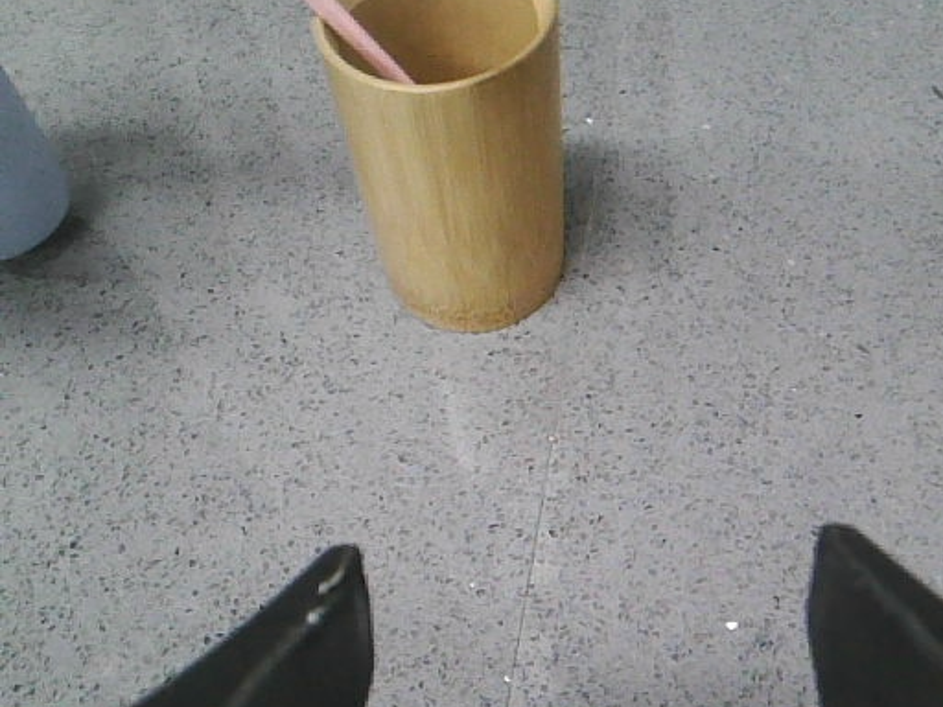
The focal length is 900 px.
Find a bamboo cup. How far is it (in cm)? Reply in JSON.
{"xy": [455, 151], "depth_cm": 29.8}
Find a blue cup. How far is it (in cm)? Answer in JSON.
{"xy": [34, 188], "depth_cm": 37.0}
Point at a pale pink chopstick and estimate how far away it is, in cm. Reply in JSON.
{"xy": [371, 54], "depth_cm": 30.3}
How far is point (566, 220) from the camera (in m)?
0.419
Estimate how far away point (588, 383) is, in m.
0.368
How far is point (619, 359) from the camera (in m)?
0.376
